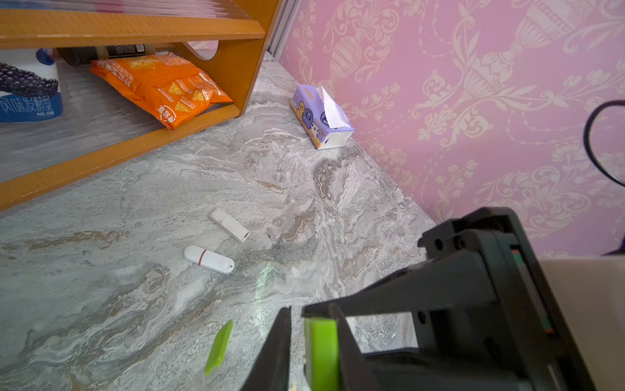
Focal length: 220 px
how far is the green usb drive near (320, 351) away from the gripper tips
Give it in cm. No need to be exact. 3 cm.
